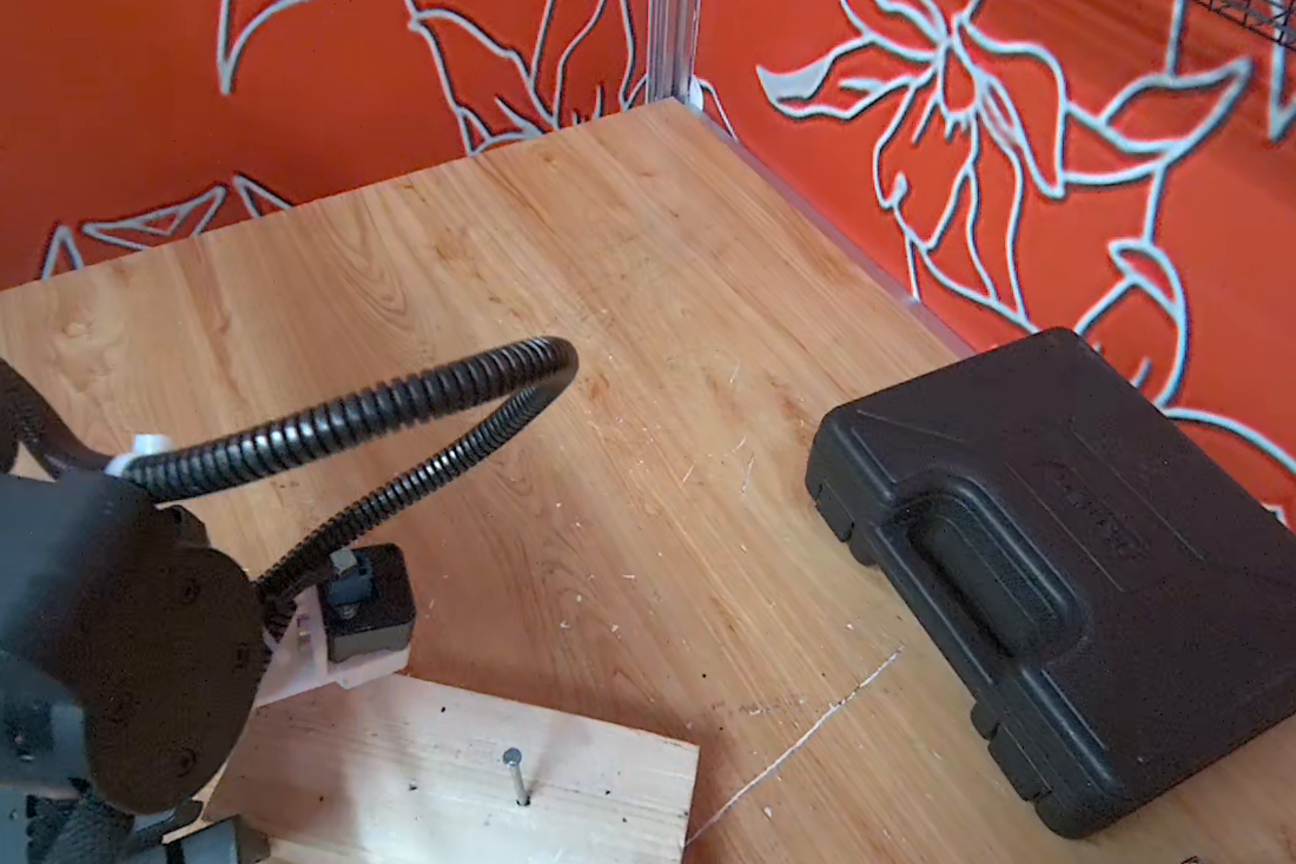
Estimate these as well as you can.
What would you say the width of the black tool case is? 23.1 centimetres
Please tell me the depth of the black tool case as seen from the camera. 37.8 centimetres
